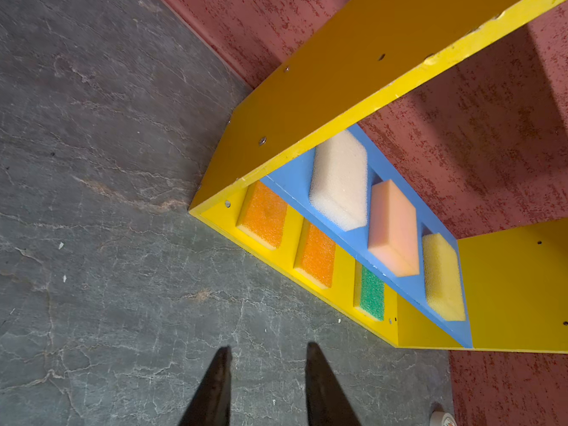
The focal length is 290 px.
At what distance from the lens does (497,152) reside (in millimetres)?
553

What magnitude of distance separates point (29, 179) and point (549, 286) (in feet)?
2.348

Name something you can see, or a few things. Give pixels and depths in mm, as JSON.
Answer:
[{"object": "cream sponge", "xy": [338, 180], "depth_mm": 314}, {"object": "green sponge", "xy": [371, 293], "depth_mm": 557}]

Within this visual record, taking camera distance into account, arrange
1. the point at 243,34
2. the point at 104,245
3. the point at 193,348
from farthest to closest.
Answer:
the point at 243,34 > the point at 193,348 > the point at 104,245

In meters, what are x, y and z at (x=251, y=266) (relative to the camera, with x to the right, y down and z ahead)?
(-0.049, 0.071, 0.416)

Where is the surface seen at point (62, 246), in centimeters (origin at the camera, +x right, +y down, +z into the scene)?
(-21.1, 2.9, 26.5)

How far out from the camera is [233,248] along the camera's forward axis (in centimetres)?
40.3

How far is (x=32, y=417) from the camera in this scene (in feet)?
0.742

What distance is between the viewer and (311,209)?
31.2cm

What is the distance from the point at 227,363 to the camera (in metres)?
0.090

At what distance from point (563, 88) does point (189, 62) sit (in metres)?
0.565

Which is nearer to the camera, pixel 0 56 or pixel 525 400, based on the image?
pixel 0 56

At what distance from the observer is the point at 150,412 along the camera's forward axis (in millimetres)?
285

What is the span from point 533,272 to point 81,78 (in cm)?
72.1

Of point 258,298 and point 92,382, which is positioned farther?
point 258,298

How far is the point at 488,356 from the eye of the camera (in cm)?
78.8

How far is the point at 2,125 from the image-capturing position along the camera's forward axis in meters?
0.252

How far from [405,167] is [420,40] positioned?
0.482 metres
